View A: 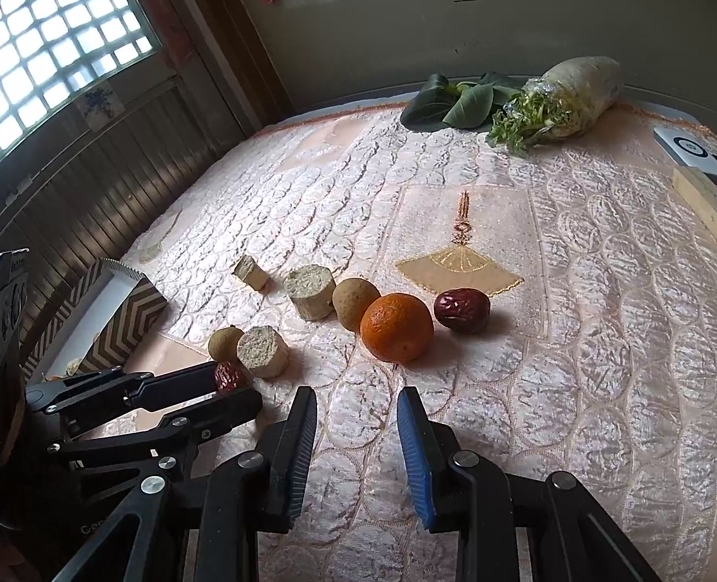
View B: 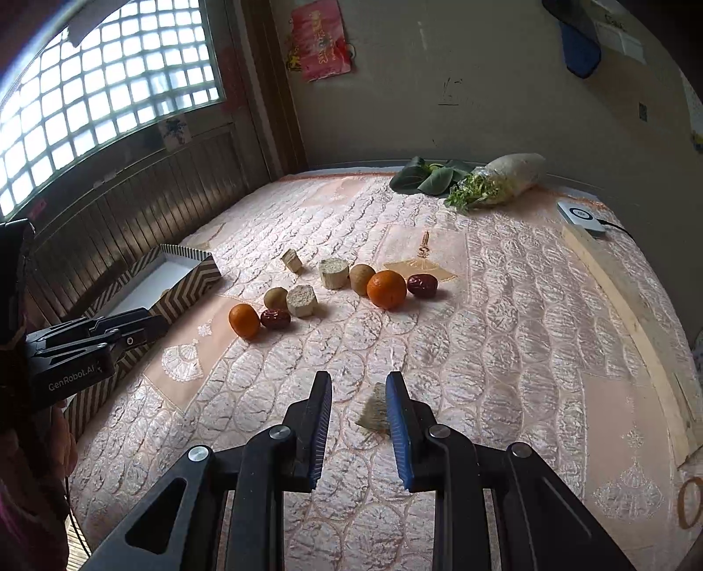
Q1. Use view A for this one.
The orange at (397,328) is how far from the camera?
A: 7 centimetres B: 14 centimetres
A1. B

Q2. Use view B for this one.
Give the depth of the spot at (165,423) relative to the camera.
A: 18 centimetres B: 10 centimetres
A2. A

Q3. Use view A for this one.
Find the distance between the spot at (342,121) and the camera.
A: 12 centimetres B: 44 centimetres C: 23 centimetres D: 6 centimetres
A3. B

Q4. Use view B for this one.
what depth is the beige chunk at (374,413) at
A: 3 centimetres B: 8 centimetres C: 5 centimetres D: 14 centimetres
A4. D

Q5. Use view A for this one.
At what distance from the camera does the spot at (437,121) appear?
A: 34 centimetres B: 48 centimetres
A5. A

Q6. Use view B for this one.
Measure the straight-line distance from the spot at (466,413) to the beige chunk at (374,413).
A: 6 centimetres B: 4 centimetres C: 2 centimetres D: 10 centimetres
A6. A

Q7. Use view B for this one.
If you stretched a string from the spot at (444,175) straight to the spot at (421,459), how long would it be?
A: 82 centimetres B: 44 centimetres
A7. B

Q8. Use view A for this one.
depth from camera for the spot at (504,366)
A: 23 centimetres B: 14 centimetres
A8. B

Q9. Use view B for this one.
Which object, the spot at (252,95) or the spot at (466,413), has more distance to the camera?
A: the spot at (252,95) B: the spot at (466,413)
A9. A

